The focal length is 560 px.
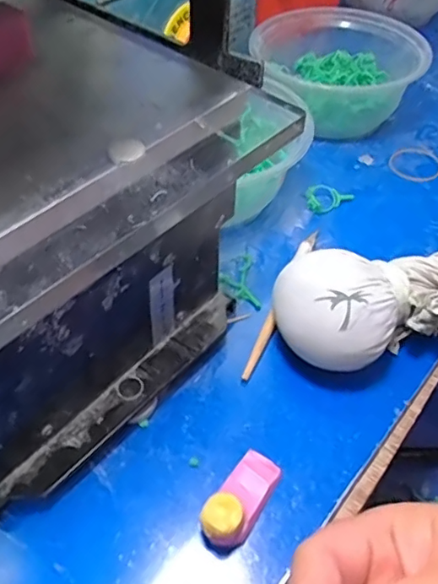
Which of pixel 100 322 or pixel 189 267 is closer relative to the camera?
pixel 100 322

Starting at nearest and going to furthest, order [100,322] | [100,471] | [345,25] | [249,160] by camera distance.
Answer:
[249,160] < [100,322] < [100,471] < [345,25]

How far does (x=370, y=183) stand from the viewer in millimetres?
405

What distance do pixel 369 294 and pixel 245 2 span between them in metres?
0.296

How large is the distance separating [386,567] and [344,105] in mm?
310

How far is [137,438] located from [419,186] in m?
0.268

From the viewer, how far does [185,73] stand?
21.0 cm

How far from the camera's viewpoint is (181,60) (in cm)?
21.4

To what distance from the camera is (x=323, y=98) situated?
0.396m

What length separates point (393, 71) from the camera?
44.4 centimetres

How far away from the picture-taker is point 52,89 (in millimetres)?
201

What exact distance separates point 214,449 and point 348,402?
7.3 centimetres

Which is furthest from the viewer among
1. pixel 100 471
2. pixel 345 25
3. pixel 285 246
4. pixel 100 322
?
pixel 345 25

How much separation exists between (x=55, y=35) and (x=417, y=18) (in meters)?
0.465

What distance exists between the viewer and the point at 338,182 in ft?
1.314

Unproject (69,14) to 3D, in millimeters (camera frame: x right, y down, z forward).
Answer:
(-66, -123, 238)

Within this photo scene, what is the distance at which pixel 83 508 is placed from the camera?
0.840 ft

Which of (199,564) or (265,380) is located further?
(265,380)

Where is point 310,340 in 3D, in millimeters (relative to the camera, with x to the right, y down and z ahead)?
(45, 24, 277)

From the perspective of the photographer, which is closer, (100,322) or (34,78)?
(34,78)

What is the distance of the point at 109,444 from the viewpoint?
0.901 ft

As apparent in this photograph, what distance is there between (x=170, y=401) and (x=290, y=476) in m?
0.069

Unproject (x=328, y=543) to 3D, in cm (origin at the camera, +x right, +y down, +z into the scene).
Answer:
(3.6, 8.2, 19.1)
